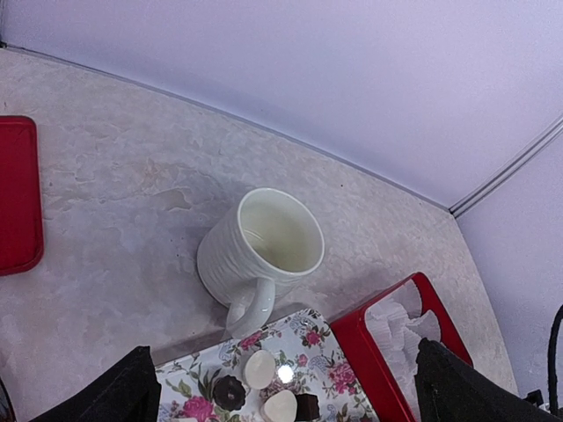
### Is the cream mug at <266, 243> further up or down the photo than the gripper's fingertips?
up

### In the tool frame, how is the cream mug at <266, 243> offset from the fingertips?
1.6 centimetres left / 8.7 centimetres down / 21.6 centimetres forward

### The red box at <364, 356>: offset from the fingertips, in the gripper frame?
8.4 centimetres right / 17.5 centimetres down / 13.2 centimetres forward

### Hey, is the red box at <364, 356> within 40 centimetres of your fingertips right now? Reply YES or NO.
YES

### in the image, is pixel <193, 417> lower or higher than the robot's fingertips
lower

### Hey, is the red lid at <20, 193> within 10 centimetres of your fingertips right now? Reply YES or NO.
NO

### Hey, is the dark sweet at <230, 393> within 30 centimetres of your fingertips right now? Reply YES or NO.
YES

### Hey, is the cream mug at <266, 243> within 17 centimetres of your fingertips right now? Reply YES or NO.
NO

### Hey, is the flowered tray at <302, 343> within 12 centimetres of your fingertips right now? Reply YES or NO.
NO

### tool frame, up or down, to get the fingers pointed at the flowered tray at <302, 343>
down

